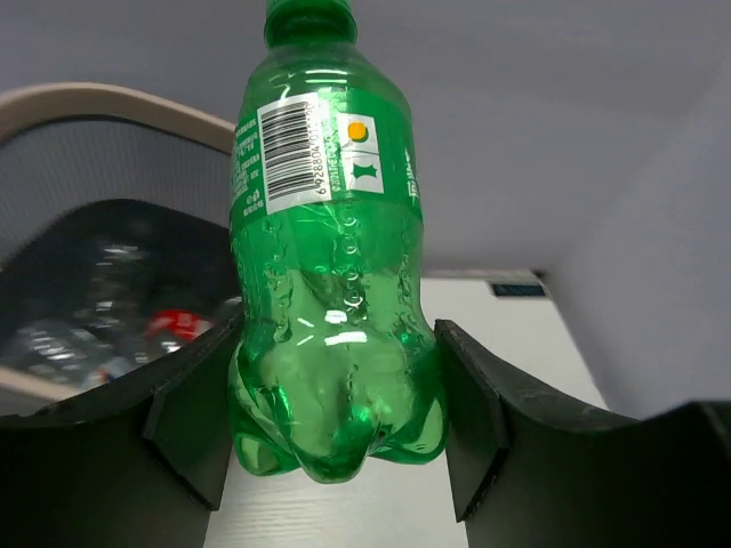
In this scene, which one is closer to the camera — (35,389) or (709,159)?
(35,389)

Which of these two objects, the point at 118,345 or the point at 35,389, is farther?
the point at 118,345

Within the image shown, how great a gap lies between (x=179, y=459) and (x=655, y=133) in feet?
2.337

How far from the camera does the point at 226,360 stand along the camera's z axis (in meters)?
0.124

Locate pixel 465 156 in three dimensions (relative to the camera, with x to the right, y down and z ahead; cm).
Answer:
(14.1, -15.8, 58.3)

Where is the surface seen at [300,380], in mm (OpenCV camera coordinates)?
(-13, 24, 104)

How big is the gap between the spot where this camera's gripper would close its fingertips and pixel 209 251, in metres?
0.342

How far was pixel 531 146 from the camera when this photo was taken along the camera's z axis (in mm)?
587

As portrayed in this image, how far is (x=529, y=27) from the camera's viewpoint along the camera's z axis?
18.29 inches

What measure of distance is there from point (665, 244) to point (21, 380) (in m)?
0.715

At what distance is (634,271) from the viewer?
2.160ft

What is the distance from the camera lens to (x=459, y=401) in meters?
0.110

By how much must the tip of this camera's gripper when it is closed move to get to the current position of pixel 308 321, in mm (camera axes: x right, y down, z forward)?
(-6, -6, -39)

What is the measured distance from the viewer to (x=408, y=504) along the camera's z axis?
1.658 ft

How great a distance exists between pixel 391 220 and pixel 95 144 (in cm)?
36.8

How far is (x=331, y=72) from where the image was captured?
0.130m

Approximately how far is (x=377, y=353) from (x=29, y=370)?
0.360 m

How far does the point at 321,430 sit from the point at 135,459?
38mm

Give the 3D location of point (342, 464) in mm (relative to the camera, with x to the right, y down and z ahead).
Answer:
(-3, 41, 99)

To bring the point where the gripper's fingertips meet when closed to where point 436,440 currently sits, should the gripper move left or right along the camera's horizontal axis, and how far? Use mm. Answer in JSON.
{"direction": "right", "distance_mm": 26}

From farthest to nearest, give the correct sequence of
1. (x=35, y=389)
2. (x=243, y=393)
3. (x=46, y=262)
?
(x=46, y=262), (x=35, y=389), (x=243, y=393)

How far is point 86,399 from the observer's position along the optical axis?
81 mm

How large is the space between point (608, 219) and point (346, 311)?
28.40 inches

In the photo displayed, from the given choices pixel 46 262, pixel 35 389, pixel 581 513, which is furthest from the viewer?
pixel 46 262

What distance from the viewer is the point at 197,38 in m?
0.423

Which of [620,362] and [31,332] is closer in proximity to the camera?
[31,332]

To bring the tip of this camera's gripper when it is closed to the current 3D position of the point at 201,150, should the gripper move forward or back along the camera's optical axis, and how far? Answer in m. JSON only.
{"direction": "forward", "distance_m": 0.236}
